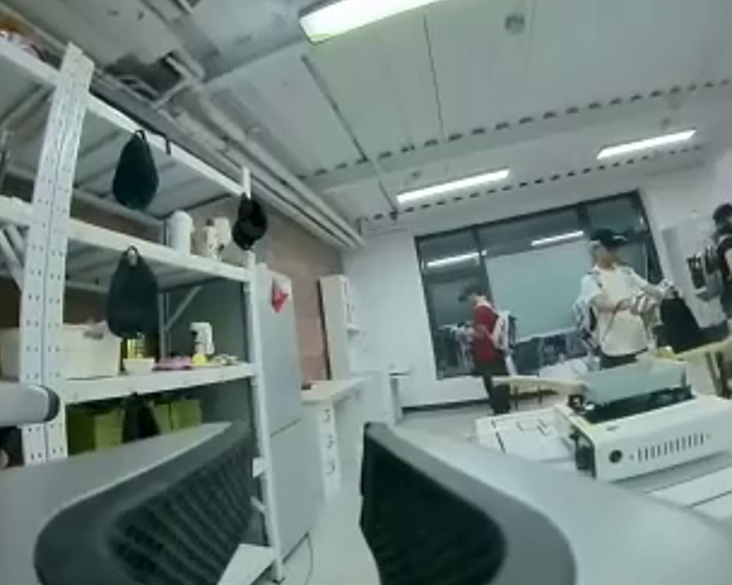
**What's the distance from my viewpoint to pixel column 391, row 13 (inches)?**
Around 56.7 in.

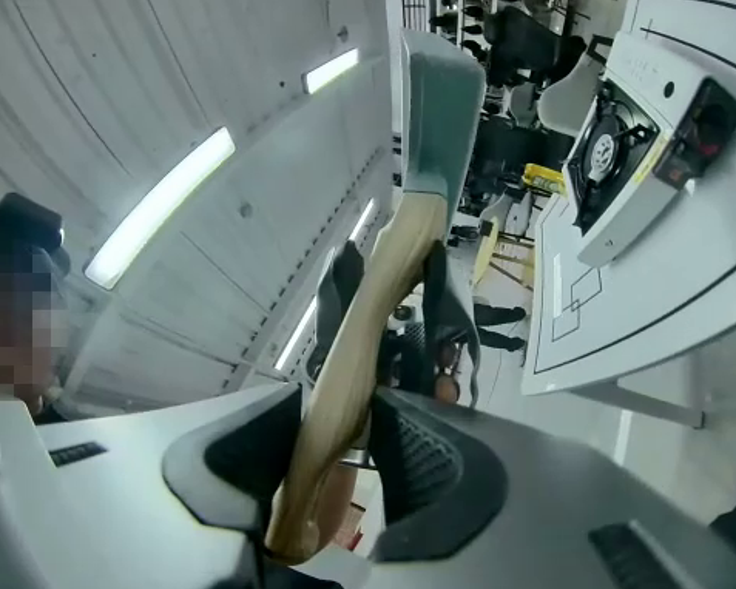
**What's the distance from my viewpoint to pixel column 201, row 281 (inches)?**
Around 72.6 in.

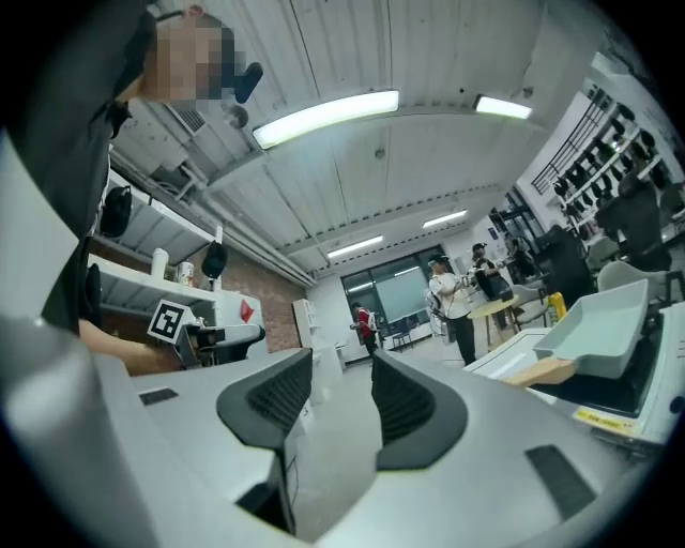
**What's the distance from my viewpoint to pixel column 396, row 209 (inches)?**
Around 123.5 in.

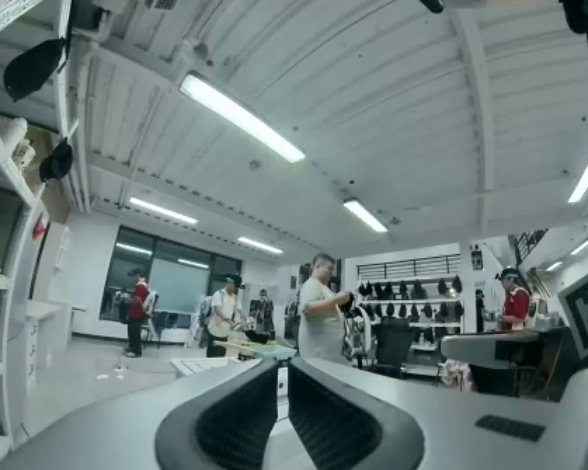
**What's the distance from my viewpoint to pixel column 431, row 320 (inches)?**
Around 126.8 in.

